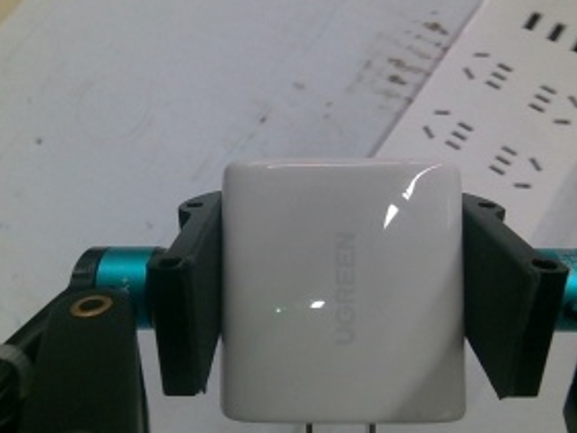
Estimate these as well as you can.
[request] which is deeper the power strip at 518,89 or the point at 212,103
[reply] point at 212,103
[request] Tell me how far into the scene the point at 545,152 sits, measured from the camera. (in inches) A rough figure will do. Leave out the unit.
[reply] 9
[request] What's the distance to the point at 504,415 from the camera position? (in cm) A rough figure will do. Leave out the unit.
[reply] 22
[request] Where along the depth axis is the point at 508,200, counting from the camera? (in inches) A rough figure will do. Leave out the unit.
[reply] 9
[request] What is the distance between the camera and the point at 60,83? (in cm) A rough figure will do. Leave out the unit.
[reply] 30
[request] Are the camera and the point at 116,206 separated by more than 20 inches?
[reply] no
